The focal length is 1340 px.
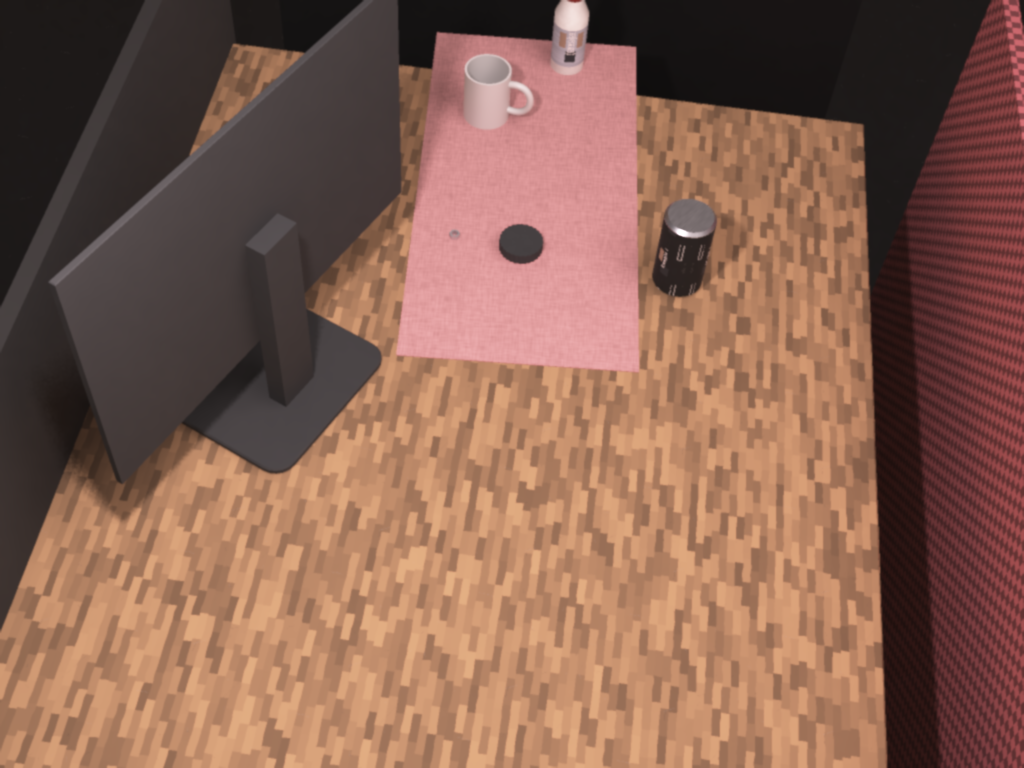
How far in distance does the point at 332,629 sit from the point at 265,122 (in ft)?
1.765

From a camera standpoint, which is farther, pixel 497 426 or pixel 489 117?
pixel 489 117

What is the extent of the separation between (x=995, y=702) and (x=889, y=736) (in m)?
0.404

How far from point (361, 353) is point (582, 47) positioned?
2.040ft

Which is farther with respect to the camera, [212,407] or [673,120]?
[673,120]

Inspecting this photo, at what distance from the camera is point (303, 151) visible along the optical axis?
1.413m

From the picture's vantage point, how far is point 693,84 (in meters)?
2.349

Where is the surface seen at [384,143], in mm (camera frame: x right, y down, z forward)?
(-149, -281, 1570)

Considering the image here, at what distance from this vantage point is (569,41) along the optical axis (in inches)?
76.63

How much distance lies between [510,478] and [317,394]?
0.840ft

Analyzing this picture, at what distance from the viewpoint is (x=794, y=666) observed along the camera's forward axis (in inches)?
56.97

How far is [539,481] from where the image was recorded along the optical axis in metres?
1.571

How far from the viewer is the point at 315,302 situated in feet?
5.623

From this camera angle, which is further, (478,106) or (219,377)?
(478,106)

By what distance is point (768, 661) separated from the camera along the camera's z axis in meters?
1.449

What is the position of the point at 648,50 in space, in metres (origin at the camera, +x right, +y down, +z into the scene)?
(0.234, -0.572, 2.303)

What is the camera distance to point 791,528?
5.085ft
